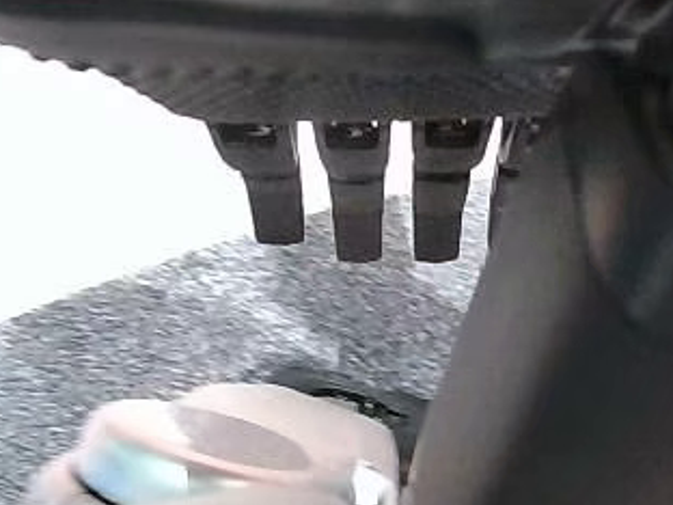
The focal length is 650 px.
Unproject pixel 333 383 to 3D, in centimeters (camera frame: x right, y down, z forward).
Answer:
(-0.1, 9.9, 48.8)

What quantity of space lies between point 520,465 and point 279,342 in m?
0.438

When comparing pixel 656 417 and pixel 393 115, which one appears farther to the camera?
pixel 393 115

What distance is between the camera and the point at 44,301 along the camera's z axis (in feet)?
1.644

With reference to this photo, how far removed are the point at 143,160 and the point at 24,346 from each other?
0.534 ft

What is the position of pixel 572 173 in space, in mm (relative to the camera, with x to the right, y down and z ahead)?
(23, -7, 61)

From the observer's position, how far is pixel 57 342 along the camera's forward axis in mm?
496

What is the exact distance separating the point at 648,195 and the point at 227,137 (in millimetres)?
91

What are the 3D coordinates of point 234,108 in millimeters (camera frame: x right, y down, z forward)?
(-13, -18, 87)

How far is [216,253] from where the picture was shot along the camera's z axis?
510 mm

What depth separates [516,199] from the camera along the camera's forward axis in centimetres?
7.1

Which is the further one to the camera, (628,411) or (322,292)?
(322,292)

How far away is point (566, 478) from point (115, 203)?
49.2cm

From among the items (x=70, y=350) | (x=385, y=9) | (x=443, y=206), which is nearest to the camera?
(x=385, y=9)

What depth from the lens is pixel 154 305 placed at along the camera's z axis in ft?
1.645

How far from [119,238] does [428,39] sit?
0.482 meters

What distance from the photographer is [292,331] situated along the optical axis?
501 mm

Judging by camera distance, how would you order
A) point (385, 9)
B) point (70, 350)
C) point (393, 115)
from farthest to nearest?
point (70, 350) → point (393, 115) → point (385, 9)

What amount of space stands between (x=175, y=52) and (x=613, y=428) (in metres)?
0.058

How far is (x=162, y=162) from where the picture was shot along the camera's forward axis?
0.523 meters

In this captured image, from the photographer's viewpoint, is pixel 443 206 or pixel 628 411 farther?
pixel 443 206

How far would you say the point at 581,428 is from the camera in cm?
6.3

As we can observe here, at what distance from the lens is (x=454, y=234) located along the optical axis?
189 mm
